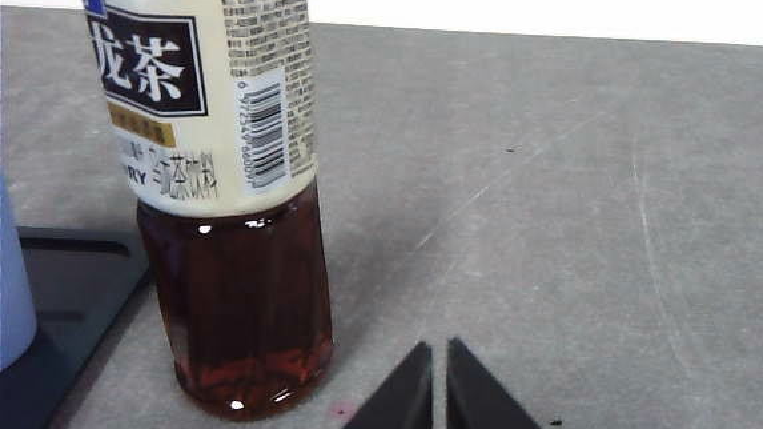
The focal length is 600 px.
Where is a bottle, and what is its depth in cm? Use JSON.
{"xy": [196, 4], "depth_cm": 15.3}
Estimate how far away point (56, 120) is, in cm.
44.3
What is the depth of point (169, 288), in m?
0.21
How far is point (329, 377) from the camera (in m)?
0.26
